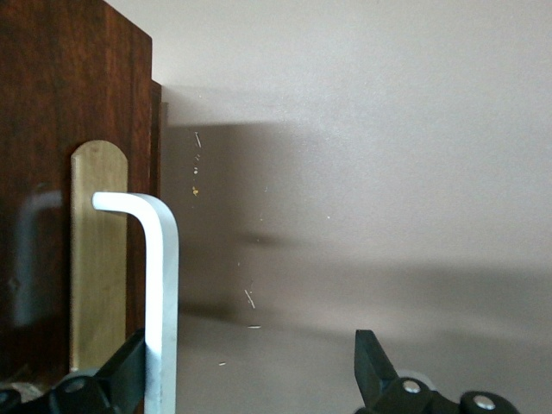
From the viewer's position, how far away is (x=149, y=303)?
135 millimetres

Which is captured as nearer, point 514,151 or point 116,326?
point 116,326

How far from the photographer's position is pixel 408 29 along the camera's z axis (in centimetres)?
23.6

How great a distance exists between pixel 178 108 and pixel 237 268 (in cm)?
14.8

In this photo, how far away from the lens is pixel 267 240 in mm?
274

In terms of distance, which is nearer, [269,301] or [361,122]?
[361,122]

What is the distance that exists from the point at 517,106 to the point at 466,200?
0.069 meters

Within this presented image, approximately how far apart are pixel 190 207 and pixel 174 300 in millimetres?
161

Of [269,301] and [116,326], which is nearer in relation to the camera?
[116,326]

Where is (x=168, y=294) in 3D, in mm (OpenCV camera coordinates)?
(-45, 34, 136)

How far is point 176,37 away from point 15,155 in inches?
8.06

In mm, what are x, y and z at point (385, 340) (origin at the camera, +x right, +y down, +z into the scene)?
(81, 98, 252)

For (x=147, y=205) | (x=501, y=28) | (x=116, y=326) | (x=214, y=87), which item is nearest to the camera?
(x=147, y=205)

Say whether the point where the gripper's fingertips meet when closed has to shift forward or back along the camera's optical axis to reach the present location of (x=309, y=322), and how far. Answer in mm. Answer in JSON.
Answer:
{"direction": "forward", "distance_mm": 104}

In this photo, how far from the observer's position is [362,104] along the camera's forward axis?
247 millimetres

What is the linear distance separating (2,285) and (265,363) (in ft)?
0.679

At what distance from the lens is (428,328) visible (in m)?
0.243

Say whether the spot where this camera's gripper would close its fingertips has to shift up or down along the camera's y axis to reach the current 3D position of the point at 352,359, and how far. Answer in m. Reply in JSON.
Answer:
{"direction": "down", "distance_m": 0.054}

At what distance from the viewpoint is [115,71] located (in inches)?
6.70

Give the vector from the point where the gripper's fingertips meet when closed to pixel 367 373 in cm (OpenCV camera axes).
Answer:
(4.4, -0.1, -3.9)

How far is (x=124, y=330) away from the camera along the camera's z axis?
0.171 metres

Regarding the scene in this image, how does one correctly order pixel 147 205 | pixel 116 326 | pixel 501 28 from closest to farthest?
pixel 147 205, pixel 116 326, pixel 501 28

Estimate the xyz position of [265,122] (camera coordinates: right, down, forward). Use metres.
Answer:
(-0.011, -0.071, 0.269)

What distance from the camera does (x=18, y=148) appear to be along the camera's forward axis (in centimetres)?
12.8

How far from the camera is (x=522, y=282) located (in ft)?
0.736

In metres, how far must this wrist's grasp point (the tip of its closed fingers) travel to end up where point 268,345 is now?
0.125

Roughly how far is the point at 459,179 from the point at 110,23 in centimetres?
23.2
